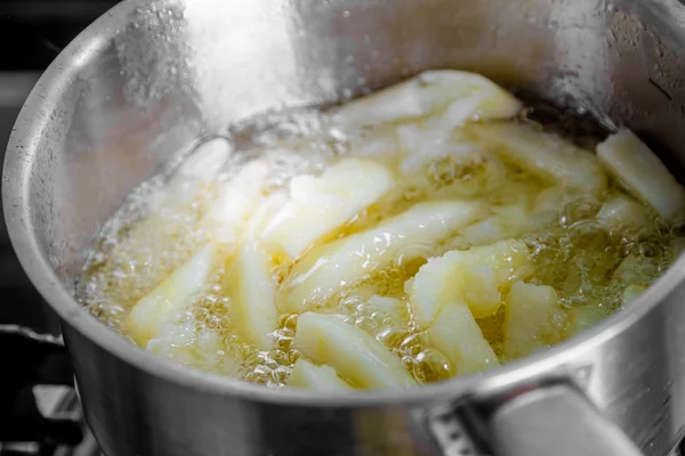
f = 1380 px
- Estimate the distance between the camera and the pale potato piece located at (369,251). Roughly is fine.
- 36 cm.
